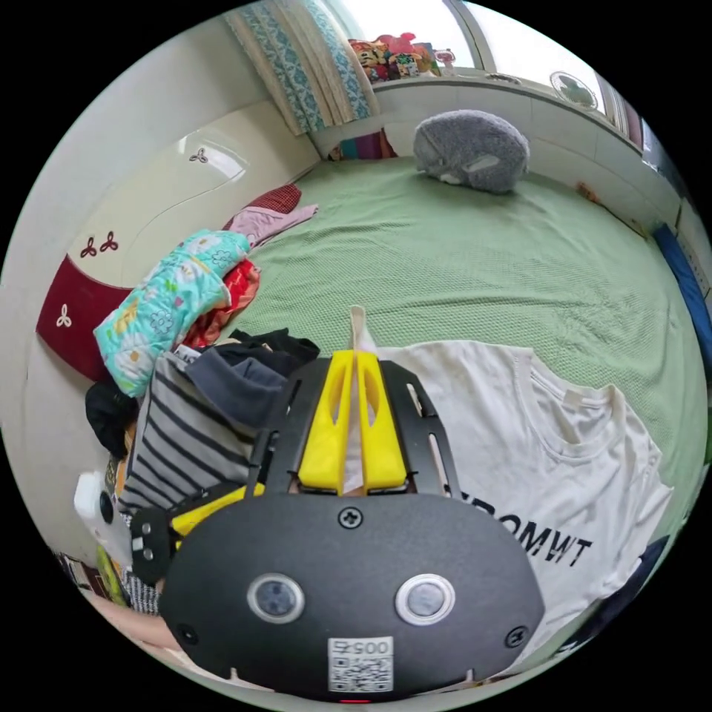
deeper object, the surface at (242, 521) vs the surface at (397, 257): The surface at (397, 257)
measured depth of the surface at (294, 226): 0.587 m
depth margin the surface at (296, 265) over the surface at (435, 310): 0.172 m
